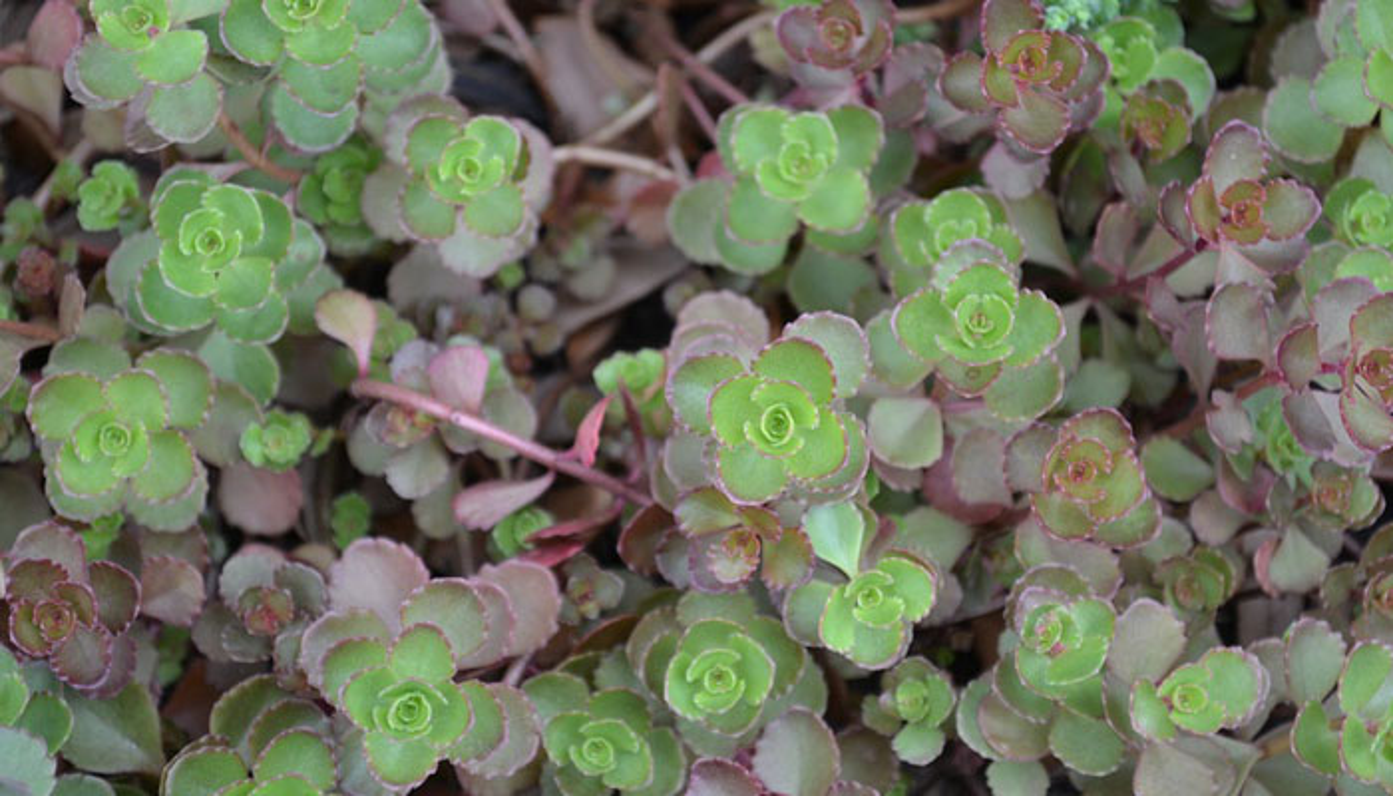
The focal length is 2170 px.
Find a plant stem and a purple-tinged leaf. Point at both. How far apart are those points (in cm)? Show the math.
Plant stem: pixel (500, 438), depth ≈ 37.3 cm
Purple-tinged leaf: pixel (496, 500), depth ≈ 37.5 cm
Gap across the image ≈ 1.1 cm
Depth gap = 37.5 - 37.3 = 0.2 cm
Total distance = √(gap across the image² + depth gap²) = √(1.1² + 0.2²) = 1.1 cm
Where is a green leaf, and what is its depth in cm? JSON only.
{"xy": [114, 733], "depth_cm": 35.7}
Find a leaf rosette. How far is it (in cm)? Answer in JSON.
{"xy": [771, 420], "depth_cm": 33.3}
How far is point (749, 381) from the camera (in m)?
0.336
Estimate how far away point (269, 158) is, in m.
0.391
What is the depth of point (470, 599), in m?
0.346
